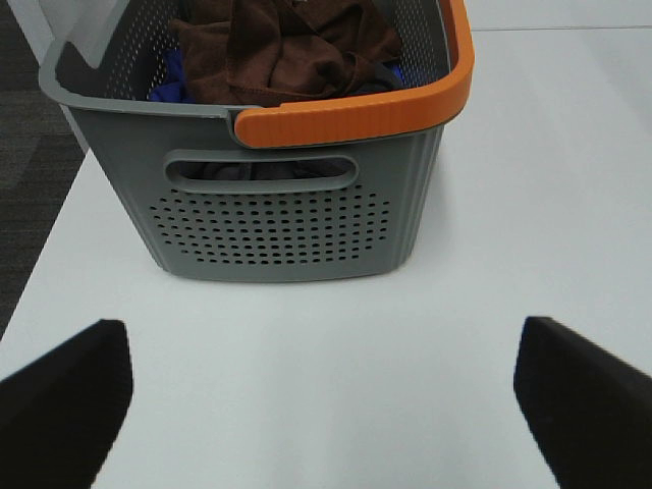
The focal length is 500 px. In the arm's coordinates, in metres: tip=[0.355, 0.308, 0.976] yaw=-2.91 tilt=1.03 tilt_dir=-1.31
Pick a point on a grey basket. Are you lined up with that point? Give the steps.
Grey basket: at (349, 224)
Going straight down, the gripper lands: below the picture
Gap right in the picture ≈ 0.015 m
Gap up in the picture ≈ 0.177 m
Picture right, in the arm's axes = (cos(yaw), sin(yaw)) = (cos(-2.91), sin(-2.91)) = (-0.973, -0.230)
Picture up, in the arm's axes = (-sin(yaw), cos(yaw)) = (0.230, -0.973)
Move = gap right × picture right + gap up × picture up = 0.015 × (-0.973, -0.230) + 0.177 × (0.230, -0.973) = (0.026, -0.176) m
Target = tip + move = (0.355, 0.308) + (0.026, -0.176) = (0.381, 0.132) m
Length of the move = √(0.026² + (-0.176)²) = 0.178 m
Lined up (within 0.02 m)? 0.178 ≥ 0.02, so no
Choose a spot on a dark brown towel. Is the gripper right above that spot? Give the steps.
Dark brown towel: at (268, 53)
Going straight down, the gripper lands: below the picture
Gap right in the picture ≈ -0.049 m
Gap up in the picture ≈ 0.319 m
Picture right, in the arm's axes = (cos(yaw), sin(yaw)) = (cos(-2.91), sin(-2.91)) = (-0.973, -0.230)
Picture up, in the arm's axes = (-sin(yaw), cos(yaw)) = (0.230, -0.973)
Move = gap right × picture right + gap up × picture up = -0.049 × (-0.973, -0.230) + 0.319 × (0.230, -0.973) = (0.121, -0.299) m
Target = tip + move = (0.355, 0.308) + (0.121, -0.299) = (0.476, 0.009) m
Length of the move = √(0.121² + (-0.299)²) = 0.323 m
Lined up (within 0.02 m)? 0.323 ≥ 0.02, so no
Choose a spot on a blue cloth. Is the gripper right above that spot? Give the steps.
Blue cloth: at (173, 91)
Going straight down, the gripper lands: below the picture
Gap right in the picture ≈ -0.141 m
Gap up in the picture ≈ 0.327 m
Picture right, in the arm's axes = (cos(yaw), sin(yaw)) = (cos(-2.91), sin(-2.91)) = (-0.973, -0.230)
Picture up, in the arm's axes = (-sin(yaw), cos(yaw)) = (0.230, -0.973)
Move = gap right × picture right + gap up × picture up = -0.141 × (-0.973, -0.230) + 0.327 × (0.230, -0.973) = (0.212, -0.286) m
Target = tip + move = (0.355, 0.308) + (0.212, -0.286) = (0.567, 0.022) m
Length of the move = √(0.212² + (-0.286)²) = 0.356 m
Lined up (within 0.02 m)? 0.356 ≥ 0.02, so no
